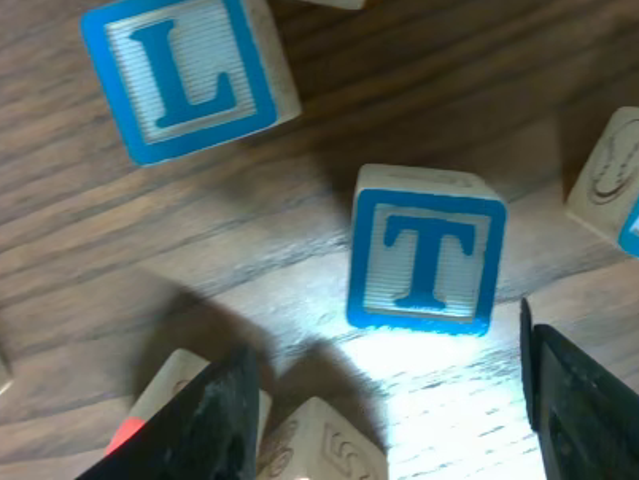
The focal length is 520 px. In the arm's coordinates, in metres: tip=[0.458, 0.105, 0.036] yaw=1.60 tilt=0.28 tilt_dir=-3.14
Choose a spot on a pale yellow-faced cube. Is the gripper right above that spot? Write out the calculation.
Pale yellow-faced cube: pixel (317, 449)
Spot straight below the gripper: (377, 297)
Error right in the picture ≈ -0.015 m
Error up in the picture ≈ -0.032 m
Picture right, in the arm's axes = (cos(yaw), sin(yaw)) = (cos(1.60), sin(1.60)) = (-0.029, 1.000)
Picture up, in the arm's axes = (-sin(yaw), cos(yaw)) = (-1.000, -0.029)
Move = error right × picture right + error up × picture up = -0.015 × (-0.029, 1.000) + (-0.032) × (-1.000, -0.029) = (0.032, -0.014) m
Goal = tip + move = (0.458, 0.105) + (0.032, -0.014) = (0.490, 0.091) m
Distance to move = √(0.032² + (-0.014)²) = 0.035 m
Lined up (within 0.02 m)? 0.035 ≥ 0.02, so no
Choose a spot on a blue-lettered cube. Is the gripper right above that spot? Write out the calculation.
Blue-lettered cube: pixel (183, 42)
Spot straight below the gripper: (377, 297)
Error right in the picture ≈ -0.036 m
Error up in the picture ≈ 0.062 m
Picture right, in the arm's axes = (cos(yaw), sin(yaw)) = (cos(1.60), sin(1.60)) = (-0.029, 1.000)
Picture up, in the arm's axes = (-sin(yaw), cos(yaw)) = (-1.000, -0.029)
Move = error right × picture right + error up × picture up = -0.036 × (-0.029, 1.000) + 0.062 × (-1.000, -0.029) = (-0.061, -0.038) m
Goal = tip + move = (0.458, 0.105) + (-0.061, -0.038) = (0.397, 0.067) m
Distance to move = √((-0.061)² + (-0.038)²) = 0.072 m
Lined up (within 0.02 m)? 0.072 ≥ 0.02, so no
